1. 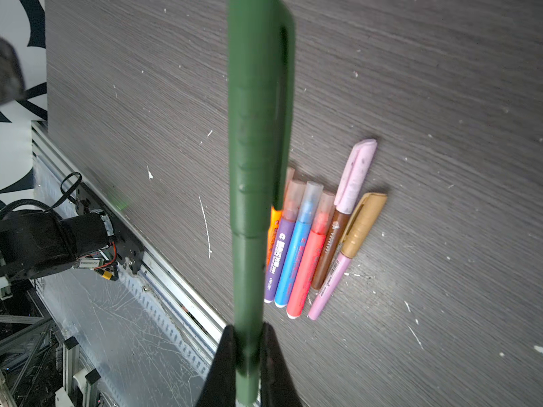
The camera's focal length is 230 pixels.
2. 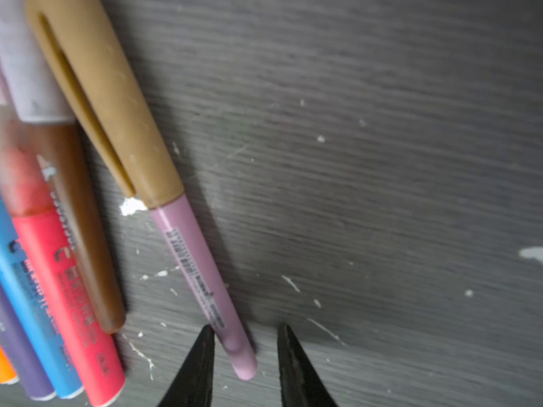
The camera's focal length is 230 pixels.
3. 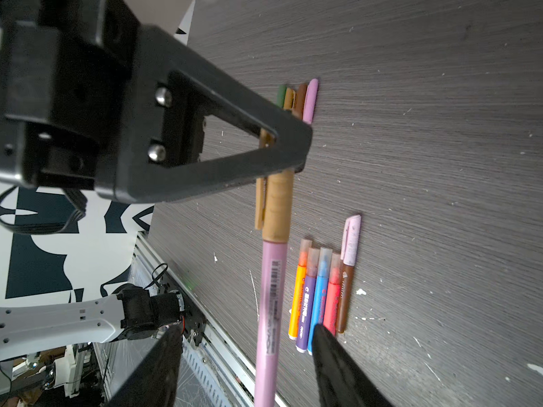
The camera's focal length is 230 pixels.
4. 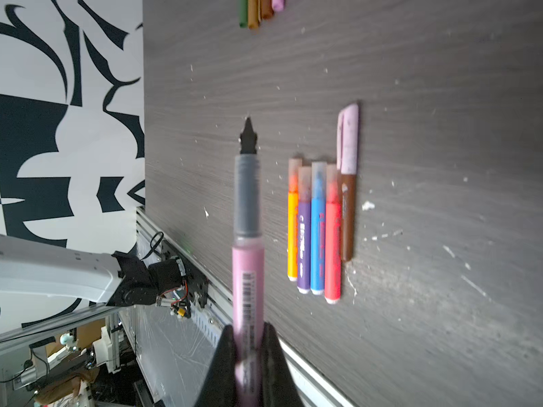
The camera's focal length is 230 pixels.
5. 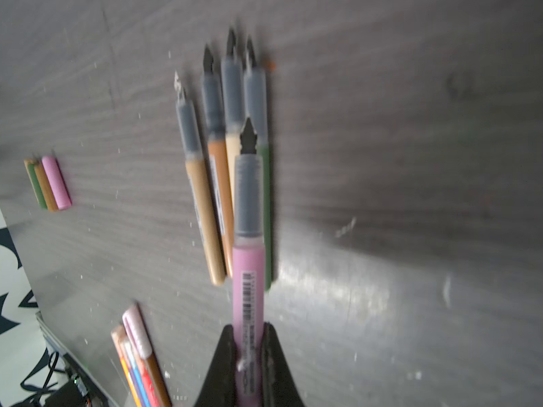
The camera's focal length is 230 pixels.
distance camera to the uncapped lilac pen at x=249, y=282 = 7.5cm
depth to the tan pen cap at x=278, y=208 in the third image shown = 10.2cm
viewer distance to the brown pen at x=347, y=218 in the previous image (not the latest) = 22.4cm
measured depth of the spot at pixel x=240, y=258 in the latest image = 7.5cm
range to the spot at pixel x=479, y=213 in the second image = 7.7cm
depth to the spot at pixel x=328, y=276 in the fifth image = 12.1cm
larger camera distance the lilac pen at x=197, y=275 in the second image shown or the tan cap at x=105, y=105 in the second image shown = The lilac pen
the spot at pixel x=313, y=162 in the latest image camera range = 10.9cm
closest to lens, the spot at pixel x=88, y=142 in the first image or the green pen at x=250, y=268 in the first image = The green pen at x=250, y=268 in the first image
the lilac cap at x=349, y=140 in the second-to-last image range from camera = 21.6cm
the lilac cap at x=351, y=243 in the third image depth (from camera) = 28.7cm
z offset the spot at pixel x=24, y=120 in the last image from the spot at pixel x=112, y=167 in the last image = 7.5cm
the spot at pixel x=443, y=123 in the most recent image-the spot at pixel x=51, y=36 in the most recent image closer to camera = The spot at pixel x=443, y=123 in the most recent image
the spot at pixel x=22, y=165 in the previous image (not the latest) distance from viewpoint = 46.8cm
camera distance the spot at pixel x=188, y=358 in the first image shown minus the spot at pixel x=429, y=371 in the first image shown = 15.2cm
